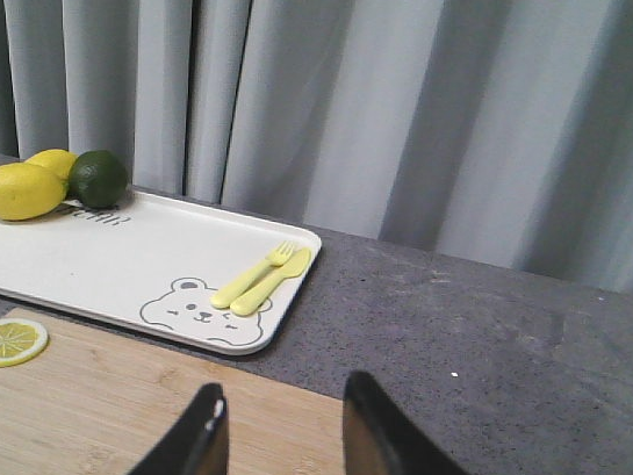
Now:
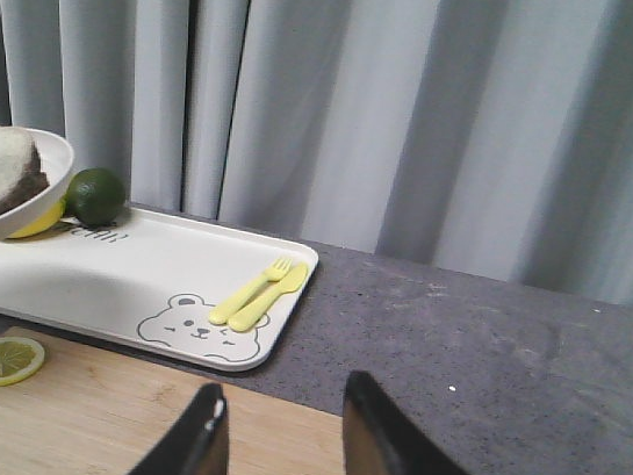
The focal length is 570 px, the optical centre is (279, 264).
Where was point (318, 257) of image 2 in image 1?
[321, 242]
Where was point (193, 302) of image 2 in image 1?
[195, 286]
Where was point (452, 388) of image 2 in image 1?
[454, 374]
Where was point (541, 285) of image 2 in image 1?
[544, 273]
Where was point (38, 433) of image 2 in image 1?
[41, 414]
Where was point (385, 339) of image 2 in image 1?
[387, 325]
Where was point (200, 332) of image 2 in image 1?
[202, 316]
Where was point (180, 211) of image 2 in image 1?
[183, 195]
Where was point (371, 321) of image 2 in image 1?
[373, 307]
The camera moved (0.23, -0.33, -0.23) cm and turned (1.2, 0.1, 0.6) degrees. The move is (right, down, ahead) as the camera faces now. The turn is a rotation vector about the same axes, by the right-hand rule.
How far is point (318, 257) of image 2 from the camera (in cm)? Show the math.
Same point in image 1: (321, 242)
Lens distortion: small
Corrected for the turn = (321, 242) rotated by (-1.2, -0.1, -0.6) degrees = (320, 254)
Disparity in y = 254 − 257 = -3 px, too small to triangulate
Depth by eye ≈ 70.4 cm
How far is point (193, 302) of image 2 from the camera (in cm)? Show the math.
Same point in image 1: (195, 286)
Lens distortion: small
Corrected for the turn = (195, 286) rotated by (-1.2, -0.1, -0.6) degrees = (194, 299)
Disparity in y = 299 − 302 = -3 px, too small to triangulate
Depth by eye ≈ 57.1 cm
